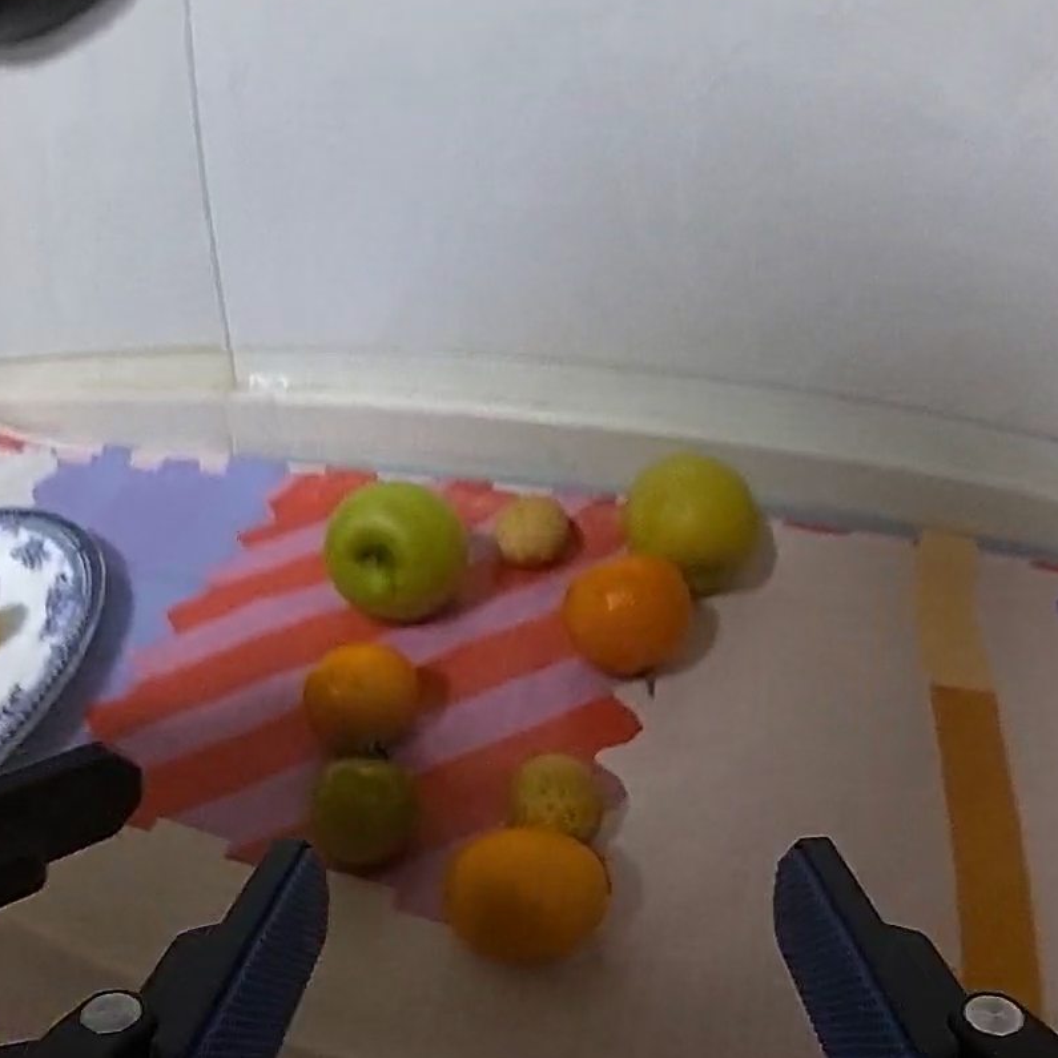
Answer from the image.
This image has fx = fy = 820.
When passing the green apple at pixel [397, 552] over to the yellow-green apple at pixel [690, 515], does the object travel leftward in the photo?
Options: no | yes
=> no
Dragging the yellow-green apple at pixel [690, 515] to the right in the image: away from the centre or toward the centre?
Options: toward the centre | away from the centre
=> away from the centre
